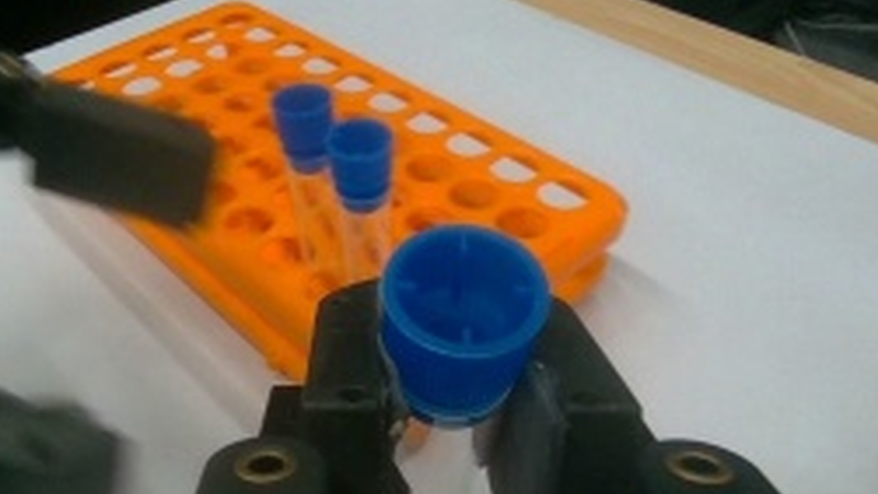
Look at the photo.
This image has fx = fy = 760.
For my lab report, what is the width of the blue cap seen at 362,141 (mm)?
13 mm
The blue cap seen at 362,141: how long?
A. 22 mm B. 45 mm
A
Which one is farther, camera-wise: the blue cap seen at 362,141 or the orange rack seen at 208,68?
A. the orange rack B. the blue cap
A
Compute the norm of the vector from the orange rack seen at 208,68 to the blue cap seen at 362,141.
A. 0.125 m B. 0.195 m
B
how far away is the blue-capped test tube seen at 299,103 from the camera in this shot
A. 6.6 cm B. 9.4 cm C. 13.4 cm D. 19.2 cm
D
